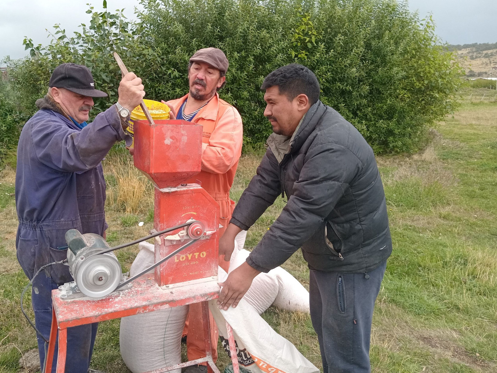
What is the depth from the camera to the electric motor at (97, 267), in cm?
192.6
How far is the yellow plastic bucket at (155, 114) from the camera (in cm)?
242.2
